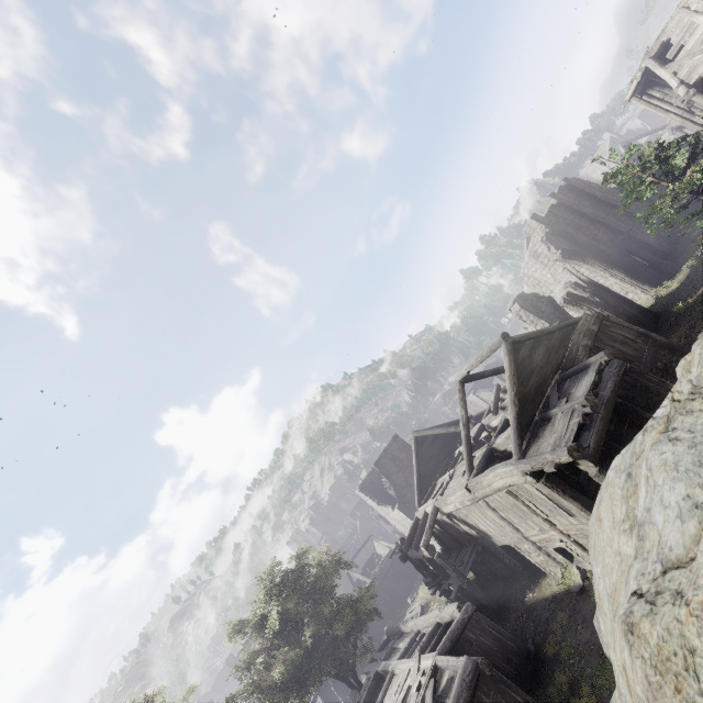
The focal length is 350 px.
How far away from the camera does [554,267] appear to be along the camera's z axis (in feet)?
106

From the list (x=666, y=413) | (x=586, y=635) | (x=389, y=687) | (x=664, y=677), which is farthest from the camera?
(x=389, y=687)

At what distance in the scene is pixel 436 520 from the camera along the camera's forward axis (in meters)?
21.8

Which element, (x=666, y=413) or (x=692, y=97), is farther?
(x=692, y=97)

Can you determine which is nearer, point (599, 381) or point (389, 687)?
point (599, 381)

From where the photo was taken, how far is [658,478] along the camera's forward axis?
3.01 metres

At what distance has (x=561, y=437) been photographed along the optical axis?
11.4m

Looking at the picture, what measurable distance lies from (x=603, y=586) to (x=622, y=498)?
0.97m

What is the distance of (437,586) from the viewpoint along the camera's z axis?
843 inches

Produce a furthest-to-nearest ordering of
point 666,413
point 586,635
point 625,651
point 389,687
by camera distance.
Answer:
point 389,687
point 586,635
point 666,413
point 625,651

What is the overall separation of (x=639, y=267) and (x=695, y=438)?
33.7 metres

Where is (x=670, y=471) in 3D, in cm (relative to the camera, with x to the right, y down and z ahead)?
(264, 99, 291)

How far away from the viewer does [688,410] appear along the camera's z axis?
10.6 ft

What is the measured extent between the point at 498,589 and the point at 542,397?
499 inches

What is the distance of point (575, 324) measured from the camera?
16422 millimetres

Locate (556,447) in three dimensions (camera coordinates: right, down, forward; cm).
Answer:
(661, 310, 1134)

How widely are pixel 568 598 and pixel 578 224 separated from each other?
30122mm

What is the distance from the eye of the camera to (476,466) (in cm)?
1691

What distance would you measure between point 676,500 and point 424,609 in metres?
33.1

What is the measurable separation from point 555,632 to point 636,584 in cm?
1507

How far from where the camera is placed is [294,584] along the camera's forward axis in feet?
76.2

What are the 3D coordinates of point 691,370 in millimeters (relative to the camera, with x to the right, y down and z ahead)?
(3344, 189, 3457)

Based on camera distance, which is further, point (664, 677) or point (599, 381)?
point (599, 381)
